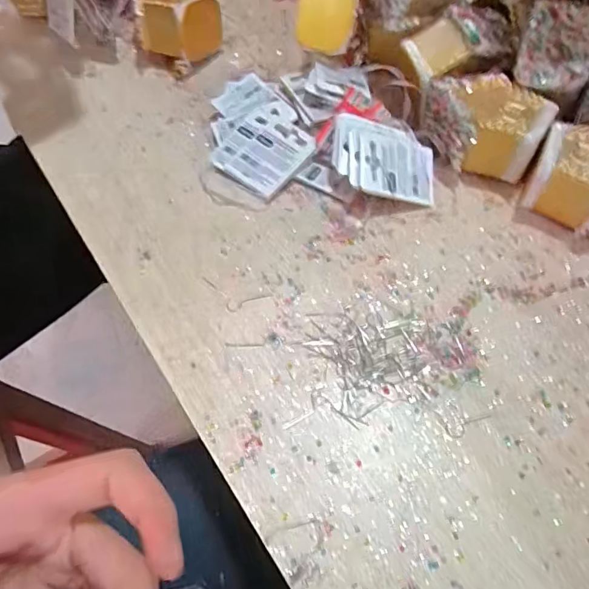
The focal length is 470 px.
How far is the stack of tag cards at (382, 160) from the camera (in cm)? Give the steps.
Edge pixels: (332, 148), (433, 171)
Physical size ≈ 7.3 cm
Apparent size = √((433 − 332)² + (171 − 148)²) = 104 px
Depth = focal length × physical size / apparent size = 470 × 7.3 / 104 = 33.0 cm
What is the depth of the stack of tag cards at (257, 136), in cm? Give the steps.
Edge pixels: (212, 100), (295, 174)
Physical size ≈ 8.6 cm
Apparent size = √((295 − 212)² + (174 − 100)²) = 111 px
Depth = focal length × physical size / apparent size = 470 × 8.6 / 111 = 36.4 cm
